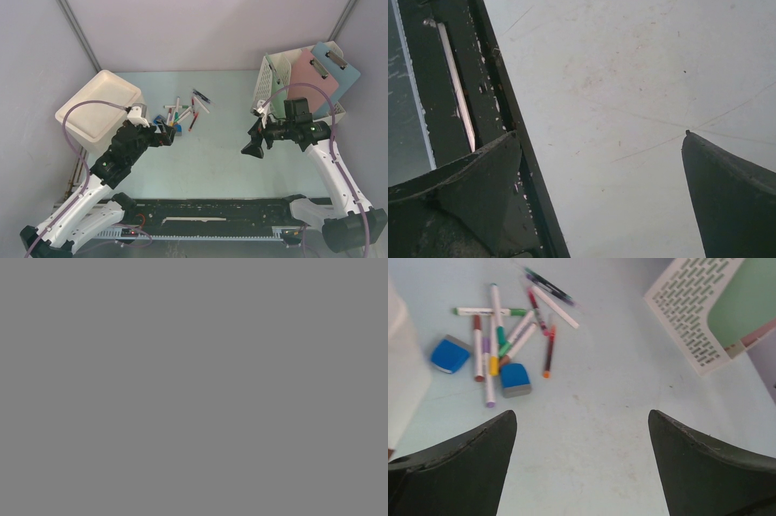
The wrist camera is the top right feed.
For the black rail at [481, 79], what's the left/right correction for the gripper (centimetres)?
Left: 18.0 centimetres
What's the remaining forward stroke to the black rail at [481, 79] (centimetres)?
About 21.2 centimetres
